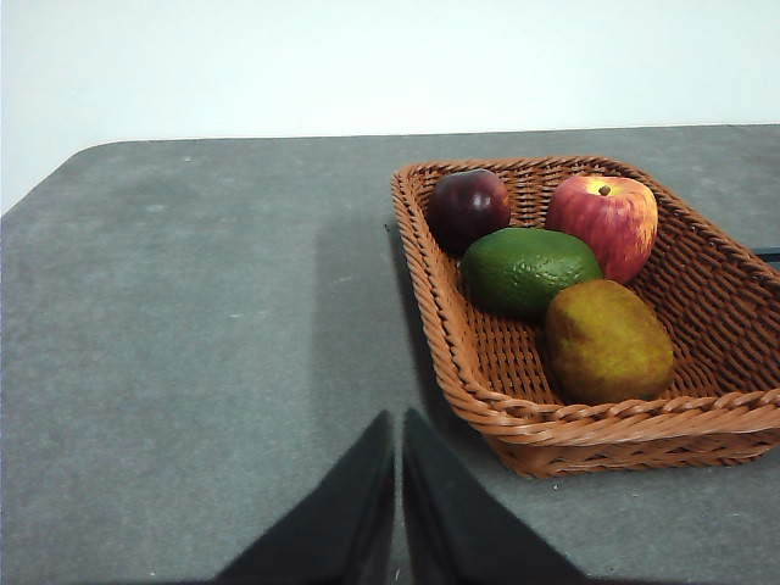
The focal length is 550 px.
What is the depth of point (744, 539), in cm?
23.3
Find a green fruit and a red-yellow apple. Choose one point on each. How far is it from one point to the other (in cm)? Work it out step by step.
Green fruit: at (516, 268), depth ≈ 31.7 cm
Red-yellow apple: at (611, 212), depth ≈ 34.1 cm
Difference across the image ≈ 7.2 cm
Depth difference = 34.1 - 31.7 = 2.4 cm
Total distance = √(difference across the image² + depth difference²) = √(7.2² + 2.4²) = 7.6 cm
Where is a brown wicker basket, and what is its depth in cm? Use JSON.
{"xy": [713, 293], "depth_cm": 32.3}
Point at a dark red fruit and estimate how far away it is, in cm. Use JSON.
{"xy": [467, 210], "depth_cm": 38.1}
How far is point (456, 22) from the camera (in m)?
0.653
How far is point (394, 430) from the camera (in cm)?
27.9
